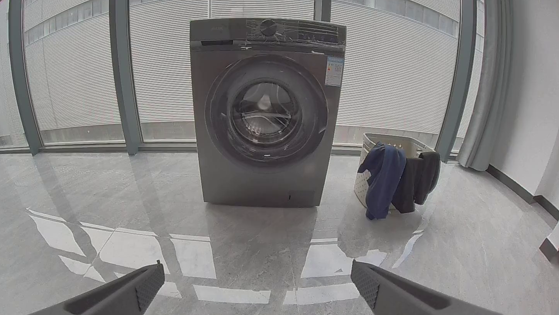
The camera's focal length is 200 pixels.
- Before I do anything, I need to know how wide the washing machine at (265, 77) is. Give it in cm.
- Just about 57.6 centimetres.
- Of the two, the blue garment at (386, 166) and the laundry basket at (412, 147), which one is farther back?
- The more distant is the laundry basket.
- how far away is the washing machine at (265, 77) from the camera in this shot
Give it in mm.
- The washing machine at (265, 77) sits about 702 millimetres away.
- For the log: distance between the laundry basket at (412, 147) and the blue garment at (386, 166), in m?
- Approximately 0.429 metres.
